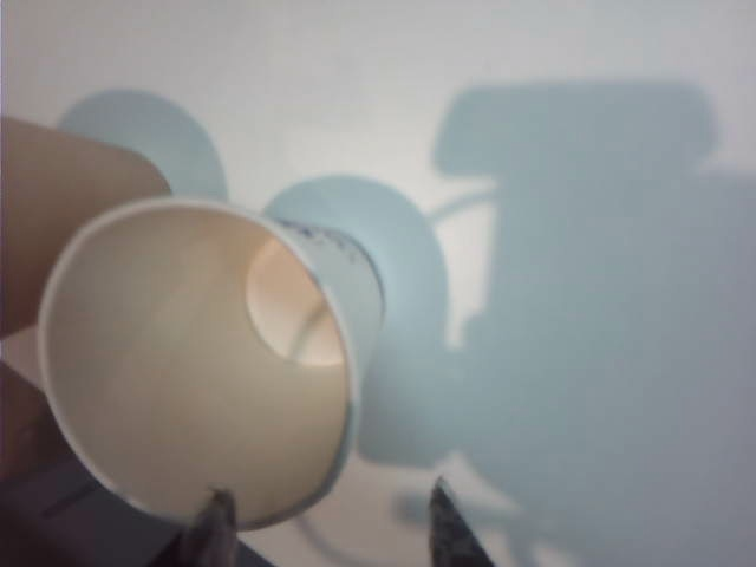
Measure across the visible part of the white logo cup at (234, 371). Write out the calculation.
True span ~ 7.3 cm
Edge pixels: (38, 325), (358, 400)
Apparent span = sqrt((358 - 38)**2 + (400 - 325)**2) = 329 px
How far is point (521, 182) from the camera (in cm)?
18.2
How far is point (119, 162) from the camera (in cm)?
18.2
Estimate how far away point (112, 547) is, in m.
0.385
